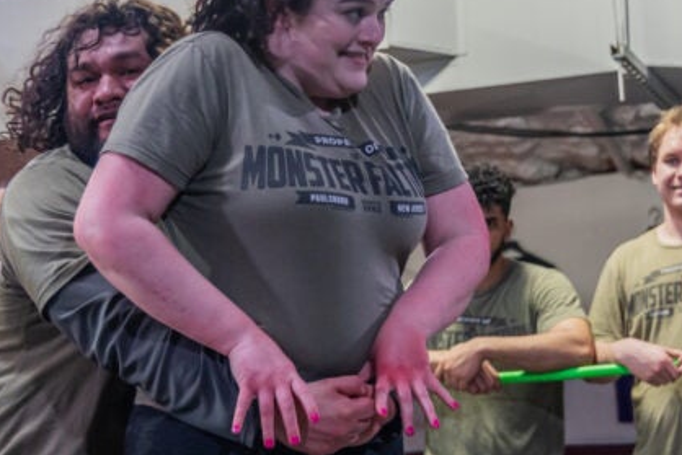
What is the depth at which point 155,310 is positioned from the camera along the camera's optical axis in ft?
5.29

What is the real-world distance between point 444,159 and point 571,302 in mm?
2048

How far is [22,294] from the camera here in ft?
6.20

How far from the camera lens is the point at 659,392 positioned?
3.63 m

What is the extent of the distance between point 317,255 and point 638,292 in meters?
2.21

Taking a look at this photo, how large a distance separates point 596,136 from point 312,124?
449 centimetres

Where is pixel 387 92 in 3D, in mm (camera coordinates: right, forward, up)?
(55, 1866, 159)

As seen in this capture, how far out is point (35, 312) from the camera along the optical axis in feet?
6.19

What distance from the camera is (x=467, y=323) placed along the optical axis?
12.9 feet

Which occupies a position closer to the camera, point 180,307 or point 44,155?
point 180,307

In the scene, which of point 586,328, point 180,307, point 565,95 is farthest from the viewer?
point 565,95

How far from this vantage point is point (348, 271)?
1.68 meters

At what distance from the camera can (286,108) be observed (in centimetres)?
173

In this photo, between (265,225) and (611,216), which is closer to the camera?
(265,225)

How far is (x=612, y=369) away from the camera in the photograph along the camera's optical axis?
11.4ft

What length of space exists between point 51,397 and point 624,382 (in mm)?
4548

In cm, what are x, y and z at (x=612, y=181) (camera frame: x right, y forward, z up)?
(107, 626, 18)

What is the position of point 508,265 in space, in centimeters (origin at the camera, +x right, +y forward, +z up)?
(42, 402, -10)

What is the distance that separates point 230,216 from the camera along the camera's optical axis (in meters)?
1.66

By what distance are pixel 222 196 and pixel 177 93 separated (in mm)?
120

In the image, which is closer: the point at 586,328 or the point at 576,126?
the point at 586,328

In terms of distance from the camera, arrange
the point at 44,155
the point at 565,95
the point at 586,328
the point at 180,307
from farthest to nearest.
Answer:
the point at 565,95 → the point at 586,328 → the point at 44,155 → the point at 180,307

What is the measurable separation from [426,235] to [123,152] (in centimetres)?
43
